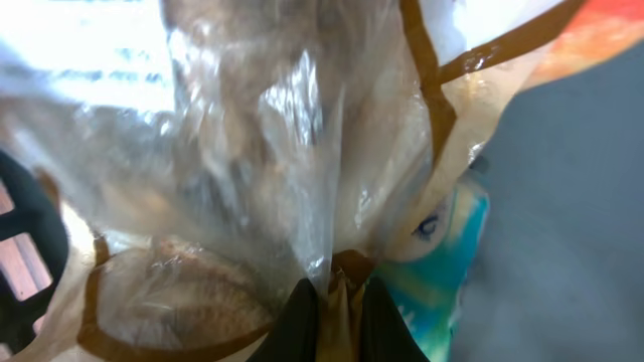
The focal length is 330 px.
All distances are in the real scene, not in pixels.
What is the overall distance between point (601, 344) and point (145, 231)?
7.08 inches

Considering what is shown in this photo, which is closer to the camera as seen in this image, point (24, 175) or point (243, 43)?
point (243, 43)

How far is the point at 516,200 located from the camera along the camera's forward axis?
0.373 feet

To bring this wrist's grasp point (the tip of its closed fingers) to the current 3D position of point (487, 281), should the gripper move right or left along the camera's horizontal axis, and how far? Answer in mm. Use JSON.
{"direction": "right", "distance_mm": 63}

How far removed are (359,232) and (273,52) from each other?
69 millimetres

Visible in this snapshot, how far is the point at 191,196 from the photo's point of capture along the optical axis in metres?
0.124

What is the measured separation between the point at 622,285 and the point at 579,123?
0.201ft

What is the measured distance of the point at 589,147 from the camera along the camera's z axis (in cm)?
10.4

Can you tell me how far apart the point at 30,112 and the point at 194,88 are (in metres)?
0.071

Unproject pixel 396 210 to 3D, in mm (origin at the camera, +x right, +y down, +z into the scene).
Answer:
(25, 10, 110)

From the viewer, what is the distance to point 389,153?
4.27 inches

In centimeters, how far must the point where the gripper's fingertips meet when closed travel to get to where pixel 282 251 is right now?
2.7

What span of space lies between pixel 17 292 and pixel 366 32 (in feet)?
0.567

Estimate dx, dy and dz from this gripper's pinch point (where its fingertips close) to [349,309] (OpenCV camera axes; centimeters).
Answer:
(0.7, -0.6, -2.4)

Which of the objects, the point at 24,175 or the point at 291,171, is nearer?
the point at 291,171

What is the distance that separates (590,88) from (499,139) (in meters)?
0.029

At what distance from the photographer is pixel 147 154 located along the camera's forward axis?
12.6cm

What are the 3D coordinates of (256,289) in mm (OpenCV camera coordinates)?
(-25, 40, 123)

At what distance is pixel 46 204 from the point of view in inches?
5.55

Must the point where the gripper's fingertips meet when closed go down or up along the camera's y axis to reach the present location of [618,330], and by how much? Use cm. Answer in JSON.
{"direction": "down", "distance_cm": 2.0}

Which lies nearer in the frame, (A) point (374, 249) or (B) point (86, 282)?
(A) point (374, 249)

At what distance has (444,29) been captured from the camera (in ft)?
0.337

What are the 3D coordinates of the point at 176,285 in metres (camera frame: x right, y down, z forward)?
(-0.056, 0.039, 0.124)

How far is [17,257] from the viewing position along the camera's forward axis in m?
0.136

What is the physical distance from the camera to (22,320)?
13.5cm
